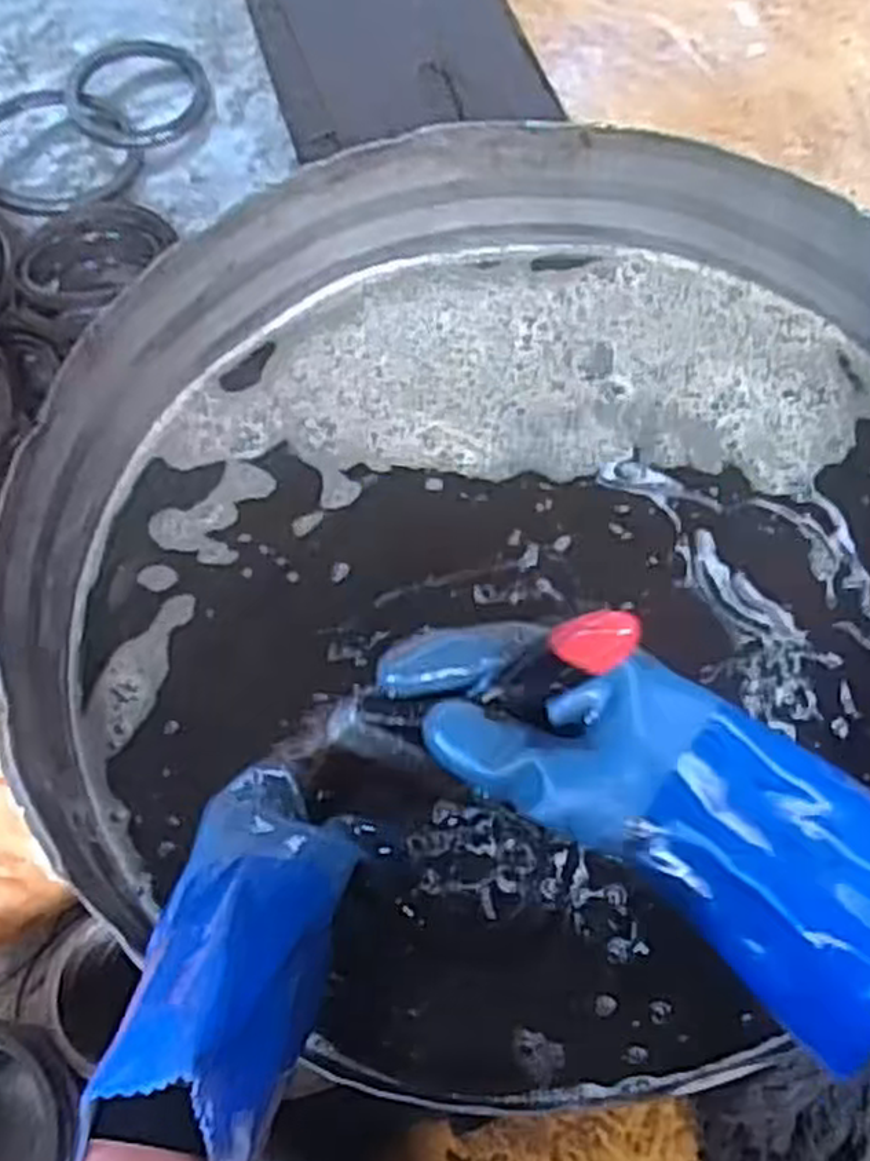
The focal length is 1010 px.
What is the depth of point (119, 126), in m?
1.036
